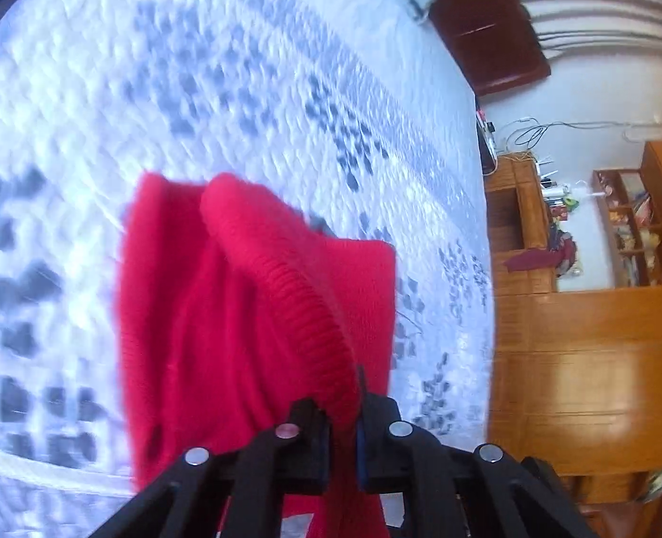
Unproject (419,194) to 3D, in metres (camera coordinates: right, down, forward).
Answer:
(0.162, -0.140, 0.509)

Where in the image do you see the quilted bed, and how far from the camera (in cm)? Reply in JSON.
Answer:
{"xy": [199, 93], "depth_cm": 18.5}

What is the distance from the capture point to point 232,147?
8.30 inches

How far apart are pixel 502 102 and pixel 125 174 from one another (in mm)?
2333

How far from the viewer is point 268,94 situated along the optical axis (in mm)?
246

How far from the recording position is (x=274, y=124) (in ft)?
0.819

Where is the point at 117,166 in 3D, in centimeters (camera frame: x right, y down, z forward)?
(-13.2, -6.7, 13.7)

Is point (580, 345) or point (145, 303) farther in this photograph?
point (580, 345)

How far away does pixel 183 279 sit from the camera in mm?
157

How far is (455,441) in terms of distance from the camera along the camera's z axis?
0.527 metres

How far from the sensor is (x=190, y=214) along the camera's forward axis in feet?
0.536

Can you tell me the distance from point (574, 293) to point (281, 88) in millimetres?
2050

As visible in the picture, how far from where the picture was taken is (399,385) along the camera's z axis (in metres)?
0.368

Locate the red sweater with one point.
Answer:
[247, 317]

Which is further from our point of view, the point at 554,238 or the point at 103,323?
the point at 554,238

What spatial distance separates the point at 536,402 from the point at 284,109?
201.3 centimetres

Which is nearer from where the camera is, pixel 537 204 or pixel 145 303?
pixel 145 303

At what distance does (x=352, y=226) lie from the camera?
0.329 metres

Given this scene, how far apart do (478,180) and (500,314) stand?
44.68 inches
